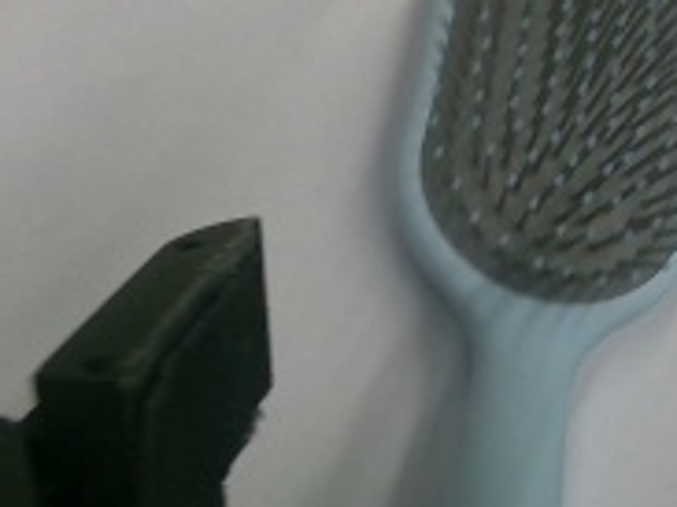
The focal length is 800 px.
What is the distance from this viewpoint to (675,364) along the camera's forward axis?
175 mm

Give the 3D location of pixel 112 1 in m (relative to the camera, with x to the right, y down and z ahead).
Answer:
(-0.055, -0.063, 0.207)

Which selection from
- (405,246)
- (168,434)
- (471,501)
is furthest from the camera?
(405,246)

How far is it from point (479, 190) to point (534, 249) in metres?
0.017

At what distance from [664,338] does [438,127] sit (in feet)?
0.235

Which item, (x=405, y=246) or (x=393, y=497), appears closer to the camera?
(x=393, y=497)

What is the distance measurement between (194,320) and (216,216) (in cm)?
10.8

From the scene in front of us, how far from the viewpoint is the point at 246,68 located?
0.201m

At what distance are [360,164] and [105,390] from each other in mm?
130

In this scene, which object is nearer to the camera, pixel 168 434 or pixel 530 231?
pixel 168 434

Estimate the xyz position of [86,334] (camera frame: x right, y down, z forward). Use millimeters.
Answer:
(-22, 7, 77)

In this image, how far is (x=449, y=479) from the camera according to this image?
16.5 cm

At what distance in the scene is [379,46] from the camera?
0.675ft

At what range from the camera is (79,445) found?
0.071 meters

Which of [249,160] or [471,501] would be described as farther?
[249,160]

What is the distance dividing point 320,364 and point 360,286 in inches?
0.77

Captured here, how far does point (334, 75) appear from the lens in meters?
0.202

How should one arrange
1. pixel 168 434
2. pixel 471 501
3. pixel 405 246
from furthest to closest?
pixel 405 246 → pixel 471 501 → pixel 168 434

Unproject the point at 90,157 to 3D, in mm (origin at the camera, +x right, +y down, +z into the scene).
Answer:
(-55, -22, 191)

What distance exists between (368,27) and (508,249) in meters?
0.077

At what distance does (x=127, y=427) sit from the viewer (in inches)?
2.73

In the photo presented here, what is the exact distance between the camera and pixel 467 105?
0.171 meters

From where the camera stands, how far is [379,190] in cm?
19.0
